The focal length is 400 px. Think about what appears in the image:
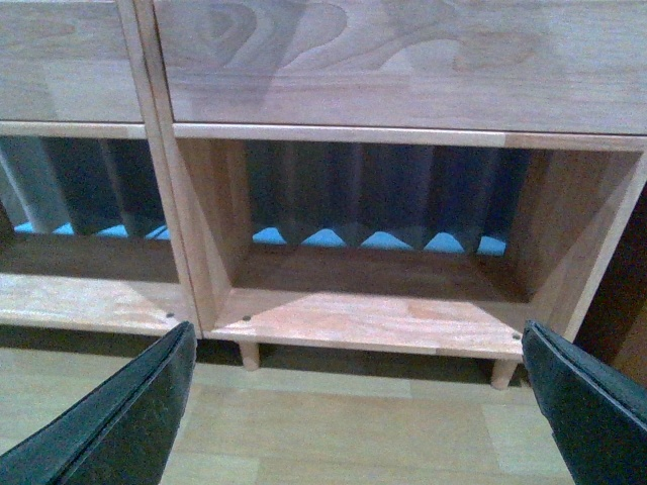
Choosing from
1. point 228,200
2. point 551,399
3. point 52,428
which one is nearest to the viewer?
point 52,428

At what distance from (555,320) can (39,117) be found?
0.75 m

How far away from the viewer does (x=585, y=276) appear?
0.53m

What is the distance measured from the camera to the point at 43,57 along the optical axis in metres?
0.44

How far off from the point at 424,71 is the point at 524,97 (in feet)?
0.36

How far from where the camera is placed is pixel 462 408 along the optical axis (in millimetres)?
697

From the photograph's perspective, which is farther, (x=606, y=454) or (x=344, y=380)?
(x=344, y=380)

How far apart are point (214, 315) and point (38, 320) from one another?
1.017 feet

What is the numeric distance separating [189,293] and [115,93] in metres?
0.29

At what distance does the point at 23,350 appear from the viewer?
2.644ft

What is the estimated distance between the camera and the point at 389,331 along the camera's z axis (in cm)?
67.5

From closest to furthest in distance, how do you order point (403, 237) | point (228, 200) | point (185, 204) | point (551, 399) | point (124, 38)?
point (551, 399) → point (124, 38) → point (185, 204) → point (228, 200) → point (403, 237)

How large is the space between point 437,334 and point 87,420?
652 mm

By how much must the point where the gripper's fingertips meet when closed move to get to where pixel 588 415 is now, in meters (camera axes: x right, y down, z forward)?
(0.045, 0.011, -0.021)

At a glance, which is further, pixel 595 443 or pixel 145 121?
pixel 145 121

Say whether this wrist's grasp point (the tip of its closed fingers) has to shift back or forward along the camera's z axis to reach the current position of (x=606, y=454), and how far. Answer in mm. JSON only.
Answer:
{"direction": "back", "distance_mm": 25}

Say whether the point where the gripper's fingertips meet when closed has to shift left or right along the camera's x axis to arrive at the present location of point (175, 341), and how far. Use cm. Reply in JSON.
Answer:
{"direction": "left", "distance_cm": 4.1}

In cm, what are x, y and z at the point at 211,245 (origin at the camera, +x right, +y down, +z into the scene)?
(-17.9, -0.4, 64.3)

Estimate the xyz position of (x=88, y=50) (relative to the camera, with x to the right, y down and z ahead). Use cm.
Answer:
(-25.5, -21.4, 43.2)

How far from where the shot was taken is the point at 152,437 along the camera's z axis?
80 mm

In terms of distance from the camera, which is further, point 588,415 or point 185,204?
point 185,204

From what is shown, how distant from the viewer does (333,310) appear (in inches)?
28.41

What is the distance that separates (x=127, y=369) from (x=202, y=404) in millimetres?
698

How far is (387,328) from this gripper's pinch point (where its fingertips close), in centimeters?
60.2

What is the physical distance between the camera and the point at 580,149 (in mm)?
436

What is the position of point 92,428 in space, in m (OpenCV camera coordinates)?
(-0.038, 0.030, 0.065)

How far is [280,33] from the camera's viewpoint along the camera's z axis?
0.40m
